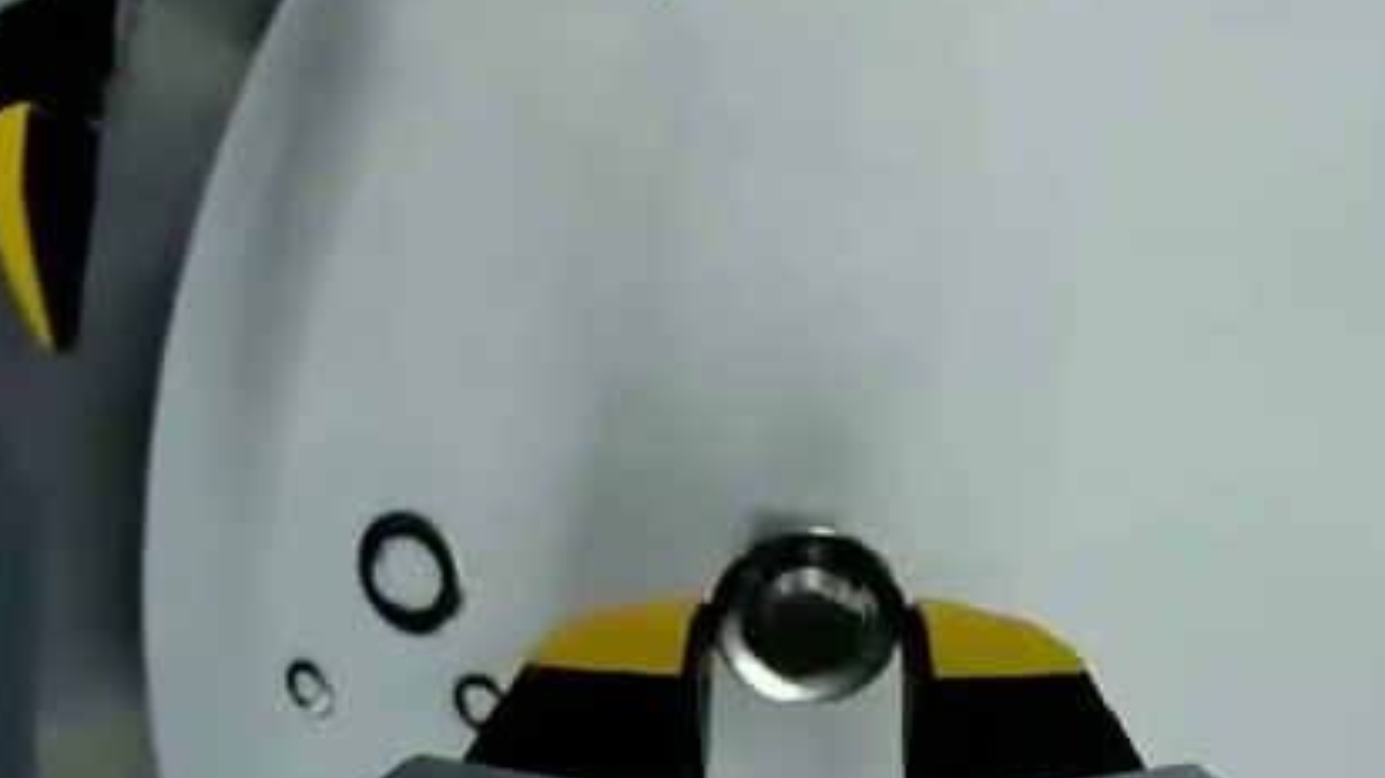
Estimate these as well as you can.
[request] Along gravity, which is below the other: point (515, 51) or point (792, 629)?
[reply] point (515, 51)
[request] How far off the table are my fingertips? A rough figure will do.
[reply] 0.05m
